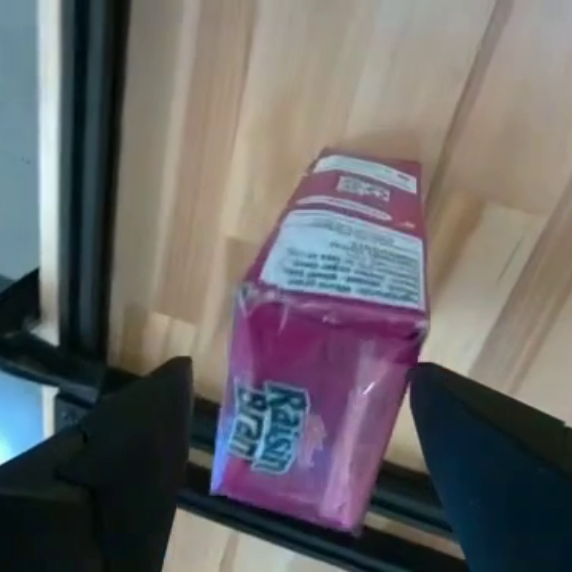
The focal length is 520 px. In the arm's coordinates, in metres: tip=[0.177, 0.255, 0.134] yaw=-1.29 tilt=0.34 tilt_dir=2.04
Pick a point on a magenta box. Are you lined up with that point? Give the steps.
Magenta box: at (331, 342)
Spot straight below the gripper: (304, 381)
Gap right in the image ≈ 0.005 m
Gap up in the image ≈ 0.010 m
Image right, in the arm's axes = (cos(yaw), sin(yaw)) = (cos(-1.29), sin(-1.29)) = (0.277, -0.961)
Image up, in the arm's axes = (-sin(yaw), cos(yaw)) = (0.961, 0.277)
Move = gap right * image right + gap up * image up = 0.005 * (0.277, -0.961) + 0.010 * (0.961, 0.277) = (0.011, -0.002) m
Target = tip + move = (0.177, 0.255) + (0.011, -0.002) = (0.188, 0.253) m
Distance to move = sqrt(0.011^2 + (-0.002)^2) = 0.011 m
Lined up (within 0.02 m)? 0.011 < 0.02, so yes
